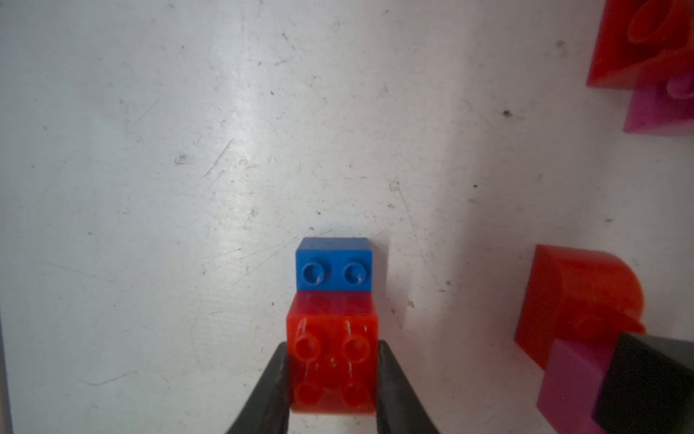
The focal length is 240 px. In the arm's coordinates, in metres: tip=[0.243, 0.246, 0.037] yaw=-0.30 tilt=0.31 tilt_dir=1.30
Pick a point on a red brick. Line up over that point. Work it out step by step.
Red brick: pixel (332, 361)
Where the gripper would land: (337, 355)
Offset right in the image ≈ -0.002 m
Offset up in the image ≈ 0.006 m (as if seen from straight overhead; perspective puts the point's pixel below the landing spot)
Image right, in the arm's axes = (cos(yaw), sin(yaw)) = (cos(-0.30), sin(-0.30)) = (0.955, -0.296)
Image up, in the arm's axes = (-sin(yaw), cos(yaw)) = (0.296, 0.955)
Move = offset right · image right + offset up · image up = -0.002 · (0.955, -0.296) + 0.006 · (0.296, 0.955) = (0.000, 0.006) m
Goal = tip + move = (0.243, 0.246) + (0.000, 0.006) = (0.243, 0.252) m
Distance to move = √(0.000² + 0.006²) = 0.006 m
Already lined up (within 0.02 m)? 0.006 < 0.02, so yes
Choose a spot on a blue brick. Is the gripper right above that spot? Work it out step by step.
Blue brick: pixel (334, 266)
Where the gripper would land: (337, 355)
Offset right in the image ≈ -0.001 m
Offset up in the image ≈ 0.030 m
Image right, in the arm's axes = (cos(yaw), sin(yaw)) = (cos(-0.30), sin(-0.30)) = (0.955, -0.296)
Image up, in the arm's axes = (-sin(yaw), cos(yaw)) = (0.296, 0.955)
Move = offset right · image right + offset up · image up = -0.001 · (0.955, -0.296) + 0.030 · (0.296, 0.955) = (0.008, 0.029) m
Goal = tip + move = (0.243, 0.246) + (0.008, 0.029) = (0.251, 0.275) m
Distance to move = √(0.008² + 0.029²) = 0.030 m
Lined up (within 0.02 m)? 0.030 ≥ 0.02, so no
